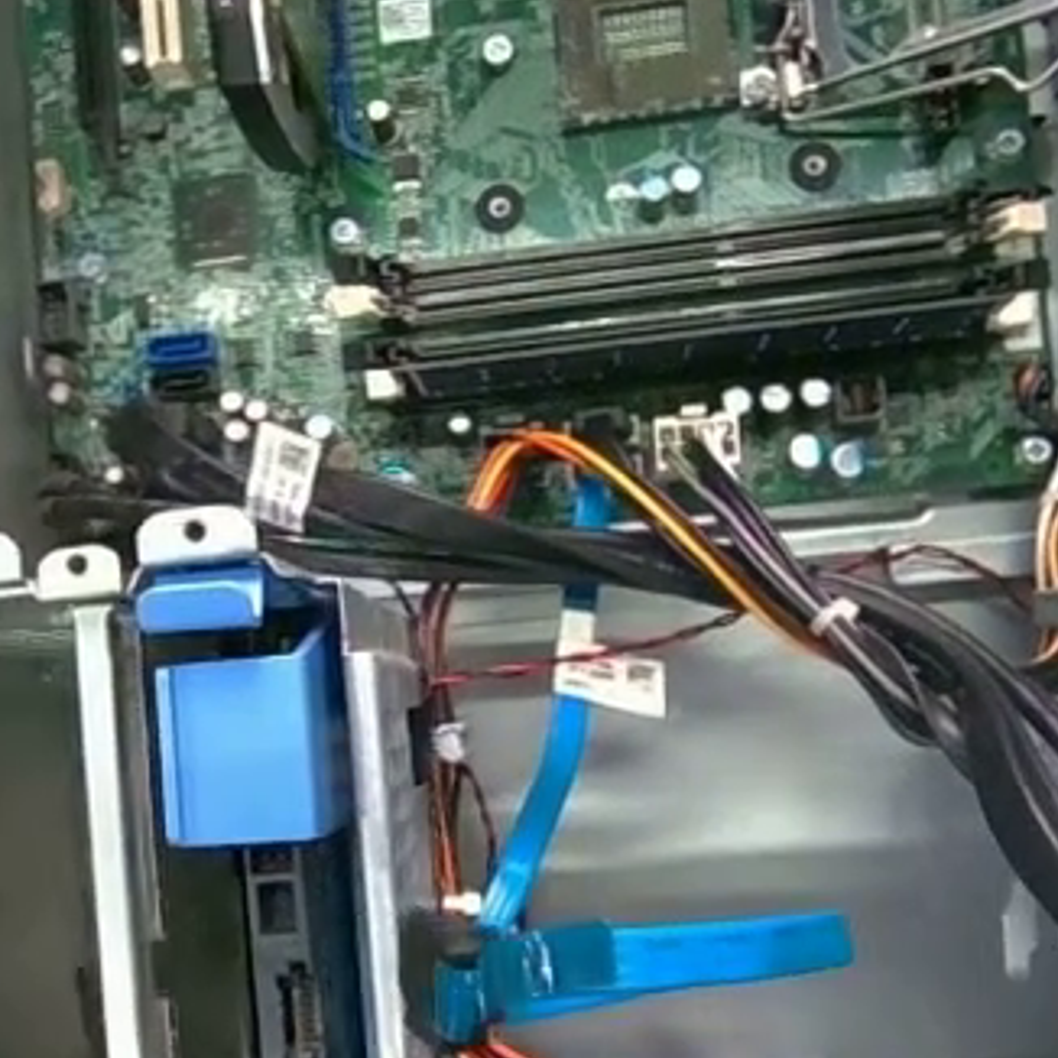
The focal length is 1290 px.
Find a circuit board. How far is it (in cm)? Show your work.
Location: (546, 82)
Endpoints: (37, 204), (988, 204)
Apparent span = 988 - 37 = 951 px
Physical span ≈ 22.8 cm
Depth = focal length · physical span / apparent span = 1290 · 22.8 / 951 = 30.9 cm
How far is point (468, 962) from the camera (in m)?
0.139
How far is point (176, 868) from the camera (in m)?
0.188
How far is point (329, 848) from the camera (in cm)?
18.9
